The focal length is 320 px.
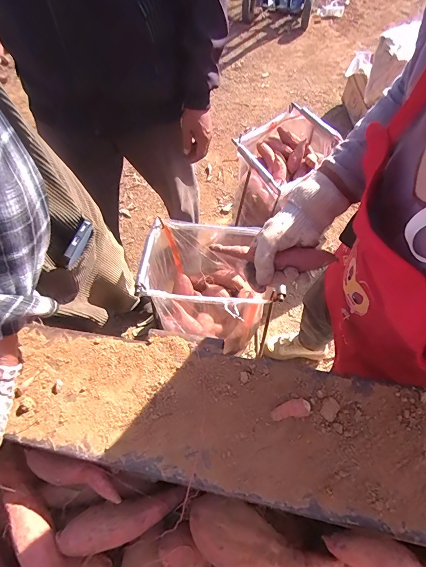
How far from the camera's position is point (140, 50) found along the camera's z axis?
31.69 inches

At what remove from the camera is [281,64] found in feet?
7.807

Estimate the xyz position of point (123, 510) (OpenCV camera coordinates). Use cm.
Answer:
(-10.5, 26.5, 37.9)

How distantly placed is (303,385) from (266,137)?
0.897 meters

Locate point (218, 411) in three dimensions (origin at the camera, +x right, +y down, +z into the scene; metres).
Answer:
(0.006, 0.141, 0.357)

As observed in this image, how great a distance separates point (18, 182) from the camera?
29.1cm

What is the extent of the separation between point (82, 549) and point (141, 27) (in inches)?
39.18

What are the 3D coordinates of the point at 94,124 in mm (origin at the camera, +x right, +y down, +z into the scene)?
(-286, -383, 779)

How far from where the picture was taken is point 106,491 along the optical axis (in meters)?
0.381

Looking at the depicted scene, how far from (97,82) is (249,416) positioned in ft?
2.494

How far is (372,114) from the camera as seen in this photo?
0.407 m

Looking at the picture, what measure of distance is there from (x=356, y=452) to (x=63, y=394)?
0.330m

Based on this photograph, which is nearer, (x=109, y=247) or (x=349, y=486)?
(x=349, y=486)

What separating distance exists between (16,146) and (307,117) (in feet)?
2.960

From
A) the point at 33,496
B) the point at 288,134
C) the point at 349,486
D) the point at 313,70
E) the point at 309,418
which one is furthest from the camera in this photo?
the point at 313,70

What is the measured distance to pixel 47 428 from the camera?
369 millimetres

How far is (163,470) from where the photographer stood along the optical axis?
33.5 cm

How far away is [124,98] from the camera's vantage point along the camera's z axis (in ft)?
2.649

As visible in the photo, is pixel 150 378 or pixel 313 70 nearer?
pixel 150 378

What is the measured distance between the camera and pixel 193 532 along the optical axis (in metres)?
0.364

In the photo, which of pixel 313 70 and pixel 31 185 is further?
pixel 313 70

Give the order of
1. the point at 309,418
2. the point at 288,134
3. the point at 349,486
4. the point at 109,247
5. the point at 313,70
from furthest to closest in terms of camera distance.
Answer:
the point at 313,70, the point at 288,134, the point at 109,247, the point at 309,418, the point at 349,486

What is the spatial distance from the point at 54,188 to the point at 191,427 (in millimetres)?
363
